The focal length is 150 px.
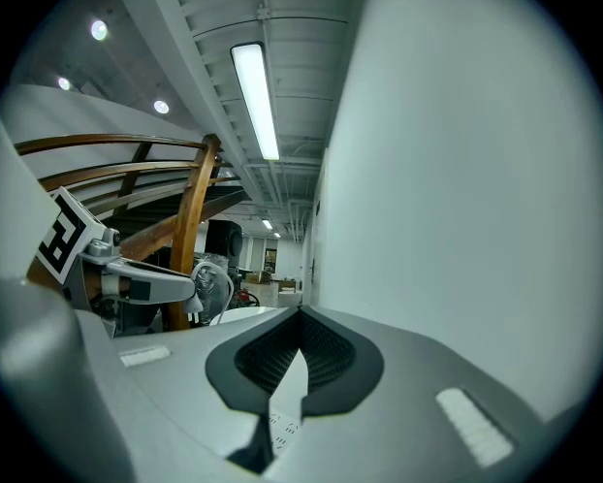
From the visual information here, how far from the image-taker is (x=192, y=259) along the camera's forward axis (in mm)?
1155

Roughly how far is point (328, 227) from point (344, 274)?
49.3cm

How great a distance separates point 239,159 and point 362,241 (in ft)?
6.170

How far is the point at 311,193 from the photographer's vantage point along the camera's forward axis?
2.531 metres

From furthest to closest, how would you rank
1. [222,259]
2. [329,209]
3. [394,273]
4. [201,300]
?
1. [222,259]
2. [201,300]
3. [329,209]
4. [394,273]

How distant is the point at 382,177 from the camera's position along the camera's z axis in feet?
1.122

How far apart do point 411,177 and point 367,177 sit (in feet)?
0.696

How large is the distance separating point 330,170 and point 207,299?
178.7 cm

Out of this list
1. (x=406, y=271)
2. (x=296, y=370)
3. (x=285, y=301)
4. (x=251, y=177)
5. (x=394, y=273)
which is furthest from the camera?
(x=285, y=301)

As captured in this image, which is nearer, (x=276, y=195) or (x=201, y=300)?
(x=201, y=300)

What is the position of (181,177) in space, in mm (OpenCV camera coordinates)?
(-2240, -1174, 2177)

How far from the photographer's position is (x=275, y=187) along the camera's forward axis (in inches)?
86.53

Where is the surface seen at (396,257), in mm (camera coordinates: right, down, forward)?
(199, 35, 281)

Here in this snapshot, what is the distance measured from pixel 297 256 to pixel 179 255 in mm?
3285

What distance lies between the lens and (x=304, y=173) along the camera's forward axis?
1.834 m

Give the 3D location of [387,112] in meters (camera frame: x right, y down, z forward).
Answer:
(0.230, -0.344, 0.281)

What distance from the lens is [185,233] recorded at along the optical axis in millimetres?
1056

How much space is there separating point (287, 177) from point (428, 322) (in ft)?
7.301

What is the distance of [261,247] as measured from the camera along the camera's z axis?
4.212 m

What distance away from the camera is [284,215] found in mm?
3397

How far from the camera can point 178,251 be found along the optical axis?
3.414 ft

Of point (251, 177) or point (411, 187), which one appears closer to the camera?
point (411, 187)

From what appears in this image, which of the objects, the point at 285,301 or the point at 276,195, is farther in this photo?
the point at 285,301
